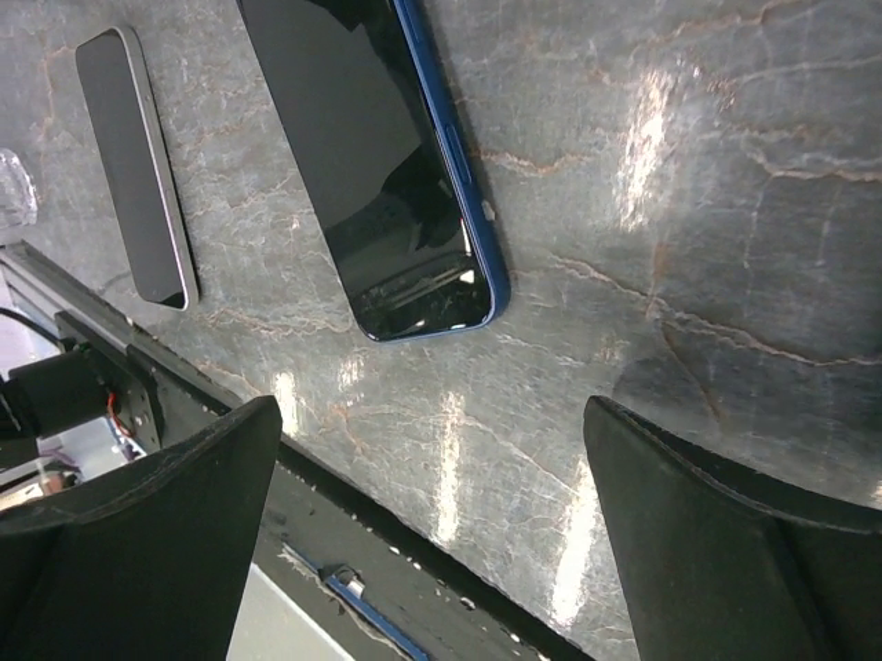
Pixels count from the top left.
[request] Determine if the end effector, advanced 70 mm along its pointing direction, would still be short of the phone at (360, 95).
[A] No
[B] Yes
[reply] [B] Yes
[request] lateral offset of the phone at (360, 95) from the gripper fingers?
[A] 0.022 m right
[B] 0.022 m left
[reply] [B] 0.022 m left
